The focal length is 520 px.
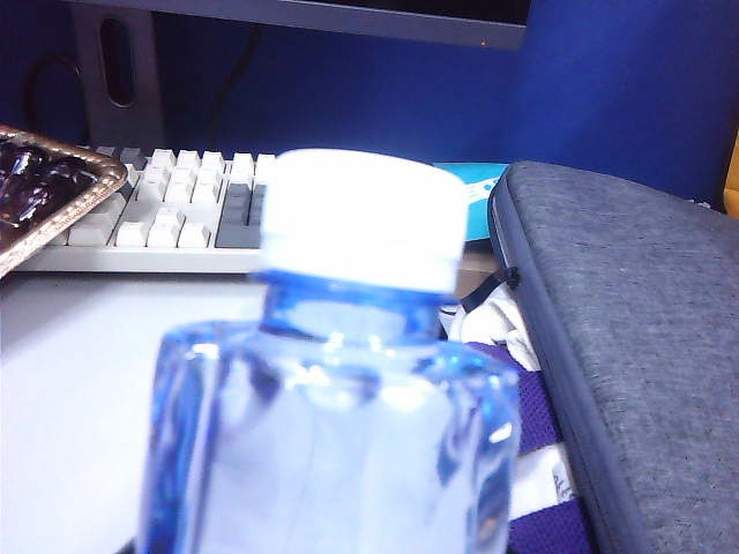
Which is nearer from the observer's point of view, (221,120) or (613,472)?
(613,472)

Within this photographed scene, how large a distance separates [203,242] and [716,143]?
1.566ft

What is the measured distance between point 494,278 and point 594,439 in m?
0.10

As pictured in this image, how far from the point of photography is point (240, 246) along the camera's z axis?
36.5 cm

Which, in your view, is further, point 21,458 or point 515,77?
point 515,77

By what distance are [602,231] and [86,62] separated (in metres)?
0.44

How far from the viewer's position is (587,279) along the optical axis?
0.788 feet

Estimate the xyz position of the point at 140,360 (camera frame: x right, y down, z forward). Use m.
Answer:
(-0.135, 0.049, 0.303)

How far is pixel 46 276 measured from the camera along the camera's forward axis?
0.37m

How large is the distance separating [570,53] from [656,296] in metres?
0.32

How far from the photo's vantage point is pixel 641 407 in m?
0.18

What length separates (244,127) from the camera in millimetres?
501

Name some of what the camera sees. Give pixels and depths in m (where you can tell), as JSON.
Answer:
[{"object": "mineral water bottle", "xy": [336, 439]}, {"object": "grey case", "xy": [636, 336], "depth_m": 0.213}]

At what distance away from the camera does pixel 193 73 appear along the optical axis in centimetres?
47.3

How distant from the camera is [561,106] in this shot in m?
0.50

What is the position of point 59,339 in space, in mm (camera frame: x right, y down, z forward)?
(-186, 38, 310)

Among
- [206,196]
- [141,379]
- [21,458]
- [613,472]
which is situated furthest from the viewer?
[206,196]

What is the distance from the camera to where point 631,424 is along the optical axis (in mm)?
179
